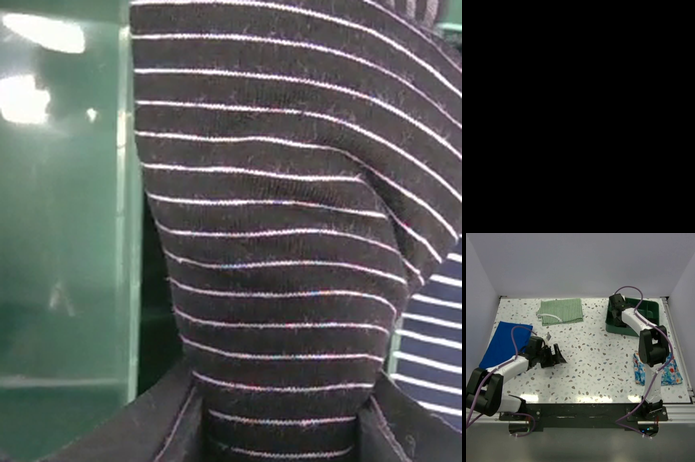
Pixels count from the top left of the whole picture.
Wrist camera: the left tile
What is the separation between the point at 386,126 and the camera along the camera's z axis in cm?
9.9

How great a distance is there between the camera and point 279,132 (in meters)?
0.097

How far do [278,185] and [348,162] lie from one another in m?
0.012

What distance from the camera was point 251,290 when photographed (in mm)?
96

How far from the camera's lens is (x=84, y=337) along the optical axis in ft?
0.622

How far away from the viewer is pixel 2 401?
0.592ft

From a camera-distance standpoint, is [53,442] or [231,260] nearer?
[231,260]

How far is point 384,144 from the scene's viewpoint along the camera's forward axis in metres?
0.099

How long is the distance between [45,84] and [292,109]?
3.85 inches

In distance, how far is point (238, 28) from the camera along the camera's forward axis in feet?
0.314

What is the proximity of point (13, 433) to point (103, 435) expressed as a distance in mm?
92

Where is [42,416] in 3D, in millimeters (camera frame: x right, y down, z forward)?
(-52, 51, 176)

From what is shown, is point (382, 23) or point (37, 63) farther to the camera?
point (37, 63)

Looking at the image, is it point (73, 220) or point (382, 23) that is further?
point (73, 220)

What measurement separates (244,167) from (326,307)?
0.081 feet

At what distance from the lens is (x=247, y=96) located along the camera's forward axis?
96 mm

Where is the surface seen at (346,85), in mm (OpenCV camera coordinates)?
(18, -22, 97)
